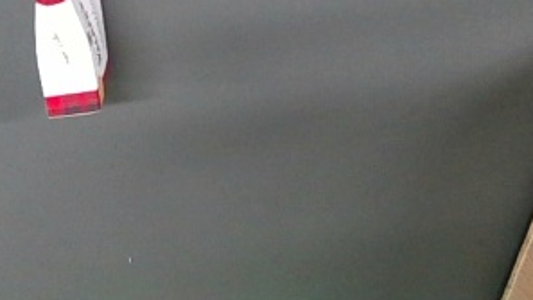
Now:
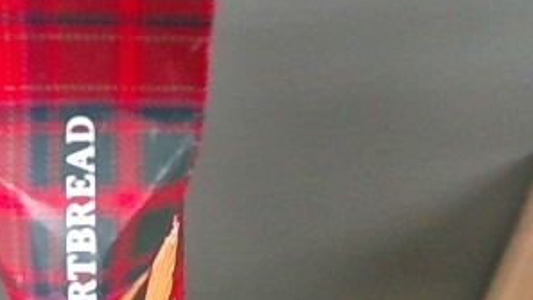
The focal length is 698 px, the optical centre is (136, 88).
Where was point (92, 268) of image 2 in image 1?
moved
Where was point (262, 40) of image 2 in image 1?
out of view
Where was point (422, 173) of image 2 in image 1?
[503, 33]
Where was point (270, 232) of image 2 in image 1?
[364, 97]
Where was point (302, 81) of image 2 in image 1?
out of view
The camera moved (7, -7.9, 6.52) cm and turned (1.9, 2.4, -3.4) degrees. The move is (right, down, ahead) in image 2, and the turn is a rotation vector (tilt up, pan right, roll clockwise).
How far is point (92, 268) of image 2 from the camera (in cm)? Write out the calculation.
Match in image 1: it moved, so can't triangulate
Depth ≈ 10.7 cm
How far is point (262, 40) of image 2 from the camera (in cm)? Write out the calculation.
Match in image 1: out of view, so can't triangulate
Depth ≈ 53.4 cm
